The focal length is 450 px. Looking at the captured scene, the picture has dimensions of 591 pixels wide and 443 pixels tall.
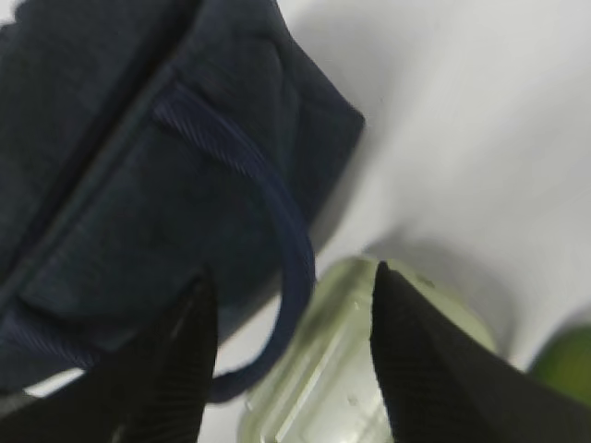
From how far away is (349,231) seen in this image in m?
0.277

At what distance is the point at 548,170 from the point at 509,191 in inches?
0.88

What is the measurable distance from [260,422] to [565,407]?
21.7 centimetres

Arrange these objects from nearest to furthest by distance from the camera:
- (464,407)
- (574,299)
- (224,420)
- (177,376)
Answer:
(464,407) < (177,376) < (574,299) < (224,420)

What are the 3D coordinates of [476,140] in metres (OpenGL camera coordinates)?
(0.101, 0.036, -0.258)

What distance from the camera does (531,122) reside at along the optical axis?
249 mm

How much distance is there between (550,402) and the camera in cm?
6.5

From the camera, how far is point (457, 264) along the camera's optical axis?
254mm

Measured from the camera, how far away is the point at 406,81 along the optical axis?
0.275m

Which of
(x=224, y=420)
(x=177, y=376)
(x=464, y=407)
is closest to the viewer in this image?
(x=464, y=407)

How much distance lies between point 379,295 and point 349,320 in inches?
5.29

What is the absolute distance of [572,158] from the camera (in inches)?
9.48

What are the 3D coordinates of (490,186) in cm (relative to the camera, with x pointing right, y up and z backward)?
(10.7, 1.0, -25.3)

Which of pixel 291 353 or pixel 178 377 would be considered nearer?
pixel 178 377

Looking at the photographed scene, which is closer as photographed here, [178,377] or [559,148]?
[178,377]

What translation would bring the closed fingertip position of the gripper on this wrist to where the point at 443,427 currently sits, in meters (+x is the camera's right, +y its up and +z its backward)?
(0.024, -0.009, 0.050)

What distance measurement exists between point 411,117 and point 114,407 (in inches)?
9.51

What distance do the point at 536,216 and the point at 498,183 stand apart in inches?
1.02

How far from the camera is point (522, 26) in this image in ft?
0.841

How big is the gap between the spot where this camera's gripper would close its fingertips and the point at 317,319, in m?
0.129

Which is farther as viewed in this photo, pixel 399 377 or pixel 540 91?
pixel 540 91

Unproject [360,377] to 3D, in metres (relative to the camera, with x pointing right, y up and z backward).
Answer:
(0.032, -0.088, -0.232)

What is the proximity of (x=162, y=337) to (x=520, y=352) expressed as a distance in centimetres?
21.7

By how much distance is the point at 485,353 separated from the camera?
81 mm

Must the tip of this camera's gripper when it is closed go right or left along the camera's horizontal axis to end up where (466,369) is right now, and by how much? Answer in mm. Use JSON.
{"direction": "right", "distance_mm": 29}

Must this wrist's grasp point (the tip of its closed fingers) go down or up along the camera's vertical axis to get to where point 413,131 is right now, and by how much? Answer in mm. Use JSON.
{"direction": "up", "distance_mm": 69}

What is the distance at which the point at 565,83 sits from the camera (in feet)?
0.808
